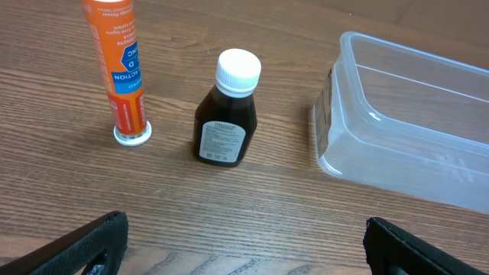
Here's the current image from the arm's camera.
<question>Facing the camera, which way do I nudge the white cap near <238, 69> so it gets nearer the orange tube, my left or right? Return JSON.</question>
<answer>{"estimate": "right"}</answer>
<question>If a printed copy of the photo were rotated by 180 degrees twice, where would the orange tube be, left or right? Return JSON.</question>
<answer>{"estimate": "left"}</answer>
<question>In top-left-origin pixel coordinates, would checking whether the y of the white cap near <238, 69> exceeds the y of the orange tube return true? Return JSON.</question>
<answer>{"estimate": "yes"}</answer>
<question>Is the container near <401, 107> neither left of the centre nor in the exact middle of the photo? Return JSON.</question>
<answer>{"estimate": "yes"}</answer>
